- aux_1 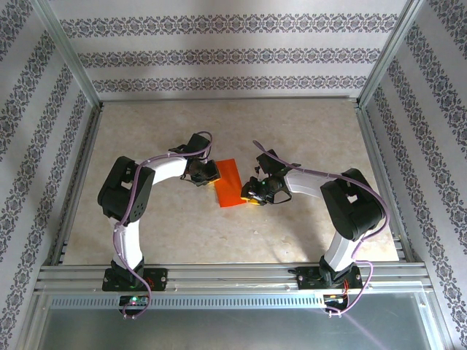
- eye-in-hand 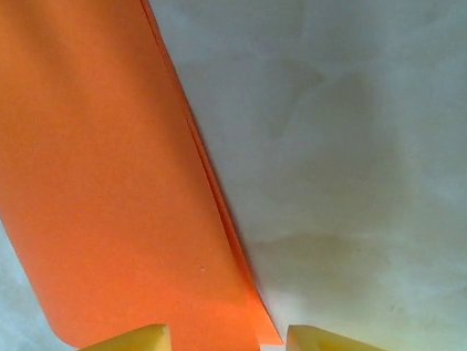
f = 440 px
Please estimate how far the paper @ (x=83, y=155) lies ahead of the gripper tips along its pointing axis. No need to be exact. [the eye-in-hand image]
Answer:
37 millimetres.
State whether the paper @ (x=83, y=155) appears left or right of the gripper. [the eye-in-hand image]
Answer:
Left.
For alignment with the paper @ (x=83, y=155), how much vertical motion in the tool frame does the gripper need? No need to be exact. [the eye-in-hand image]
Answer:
Up by 29 millimetres.
